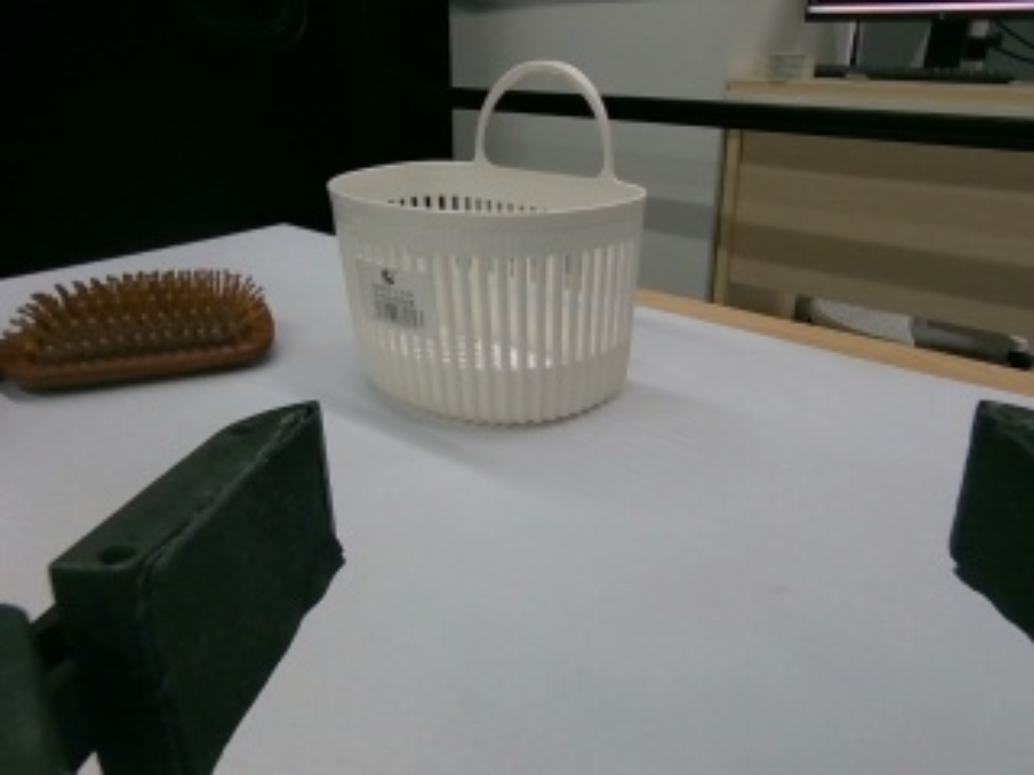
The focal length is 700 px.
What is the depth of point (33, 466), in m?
0.291
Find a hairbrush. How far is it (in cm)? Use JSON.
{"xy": [130, 327], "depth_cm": 38.1}
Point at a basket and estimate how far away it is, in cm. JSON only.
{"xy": [489, 276], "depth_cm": 29.4}
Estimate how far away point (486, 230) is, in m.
0.282
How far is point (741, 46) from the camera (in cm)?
139.6
